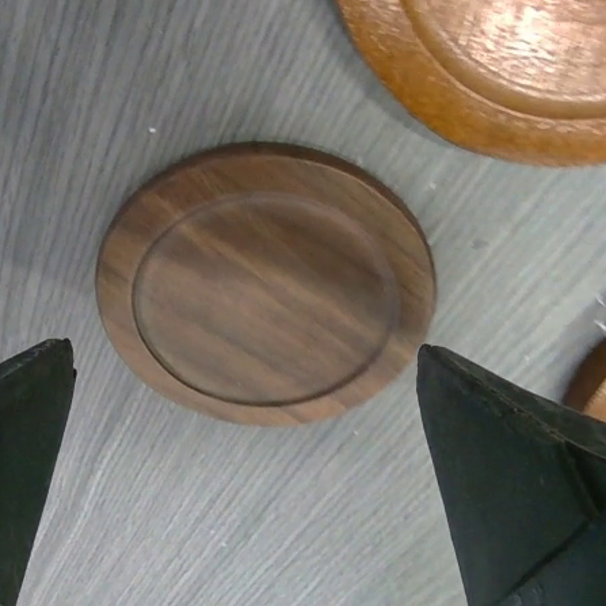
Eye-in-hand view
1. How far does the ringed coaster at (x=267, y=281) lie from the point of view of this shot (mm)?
153 mm.
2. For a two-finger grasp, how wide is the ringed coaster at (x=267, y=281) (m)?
0.088 m.
